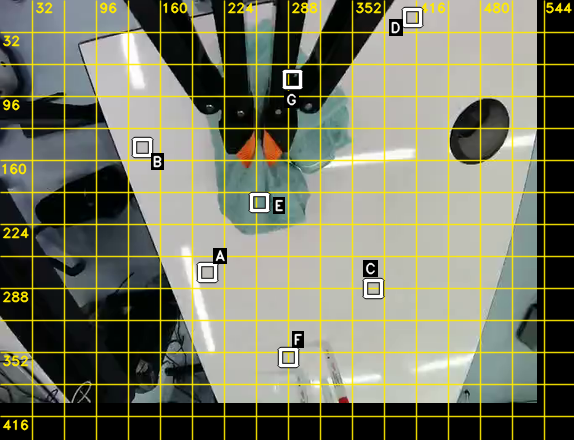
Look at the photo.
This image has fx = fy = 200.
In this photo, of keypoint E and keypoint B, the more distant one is keypoint B.
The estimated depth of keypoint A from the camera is 342 mm.
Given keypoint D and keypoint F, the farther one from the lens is keypoint F.
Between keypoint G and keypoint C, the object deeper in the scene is keypoint C.
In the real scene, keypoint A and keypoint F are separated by 266 mm, point to point.
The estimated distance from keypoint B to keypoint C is 440 mm.
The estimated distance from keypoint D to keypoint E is 272 mm.
